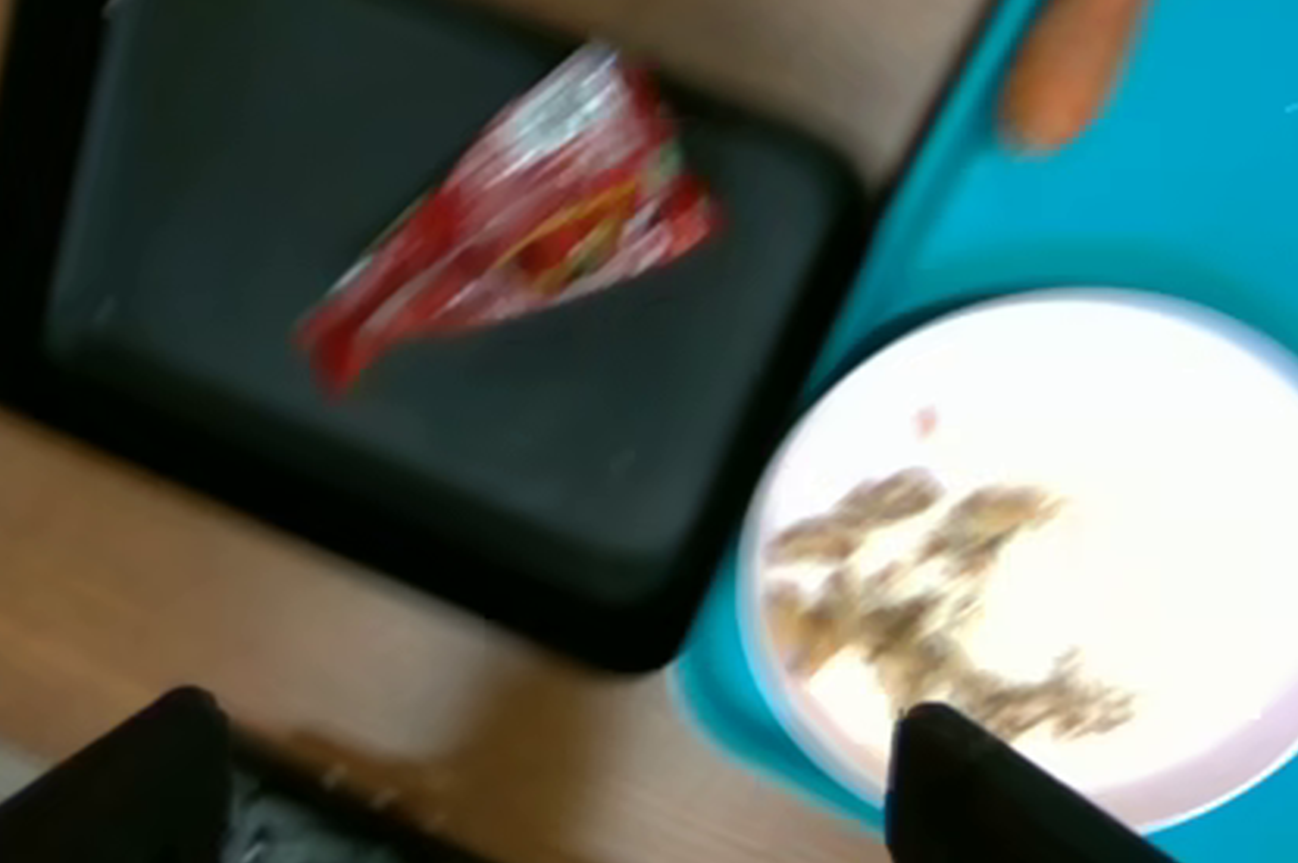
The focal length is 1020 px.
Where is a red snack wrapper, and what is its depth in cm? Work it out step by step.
Location: (570, 207)
Endpoints: (321, 303), (673, 133)
Size in pixels = √((673 − 321)² + (303 − 133)²) = 391 px
Physical size ≈ 13.0 cm
Depth = focal length × physical size ÷ size in pixels = 1020 × 13.0 ÷ 391 = 33.9 cm
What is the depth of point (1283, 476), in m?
0.300
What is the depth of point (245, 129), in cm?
34.6
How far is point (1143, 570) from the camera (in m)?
0.322
